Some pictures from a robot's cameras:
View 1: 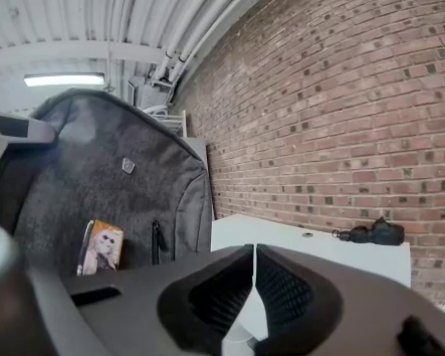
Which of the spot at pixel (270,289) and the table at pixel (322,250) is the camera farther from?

table at pixel (322,250)

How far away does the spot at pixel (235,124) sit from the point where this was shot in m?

1.214

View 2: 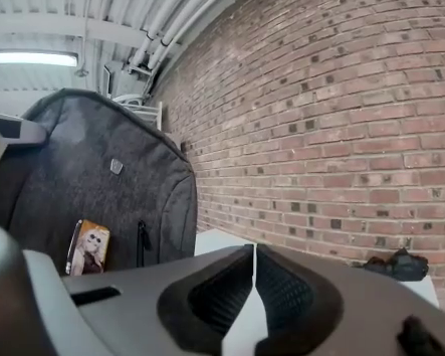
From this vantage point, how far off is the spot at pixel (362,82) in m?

0.341

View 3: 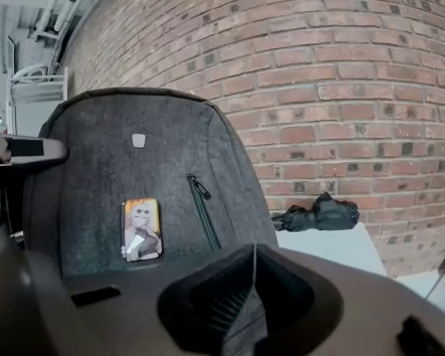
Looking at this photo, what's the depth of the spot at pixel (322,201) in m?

0.368

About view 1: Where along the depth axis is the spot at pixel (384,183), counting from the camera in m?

0.412

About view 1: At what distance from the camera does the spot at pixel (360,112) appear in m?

0.452

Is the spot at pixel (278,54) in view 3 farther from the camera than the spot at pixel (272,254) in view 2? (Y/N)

Y.

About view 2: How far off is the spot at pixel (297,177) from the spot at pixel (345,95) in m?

0.385

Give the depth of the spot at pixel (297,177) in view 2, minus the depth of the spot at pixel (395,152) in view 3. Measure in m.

0.327

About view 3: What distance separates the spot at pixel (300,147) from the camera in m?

0.409

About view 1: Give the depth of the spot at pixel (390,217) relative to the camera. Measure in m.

0.394

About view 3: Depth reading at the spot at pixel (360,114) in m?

0.295

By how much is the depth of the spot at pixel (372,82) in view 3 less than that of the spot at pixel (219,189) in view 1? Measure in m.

1.314

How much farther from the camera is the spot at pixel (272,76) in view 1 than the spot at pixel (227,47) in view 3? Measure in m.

0.420

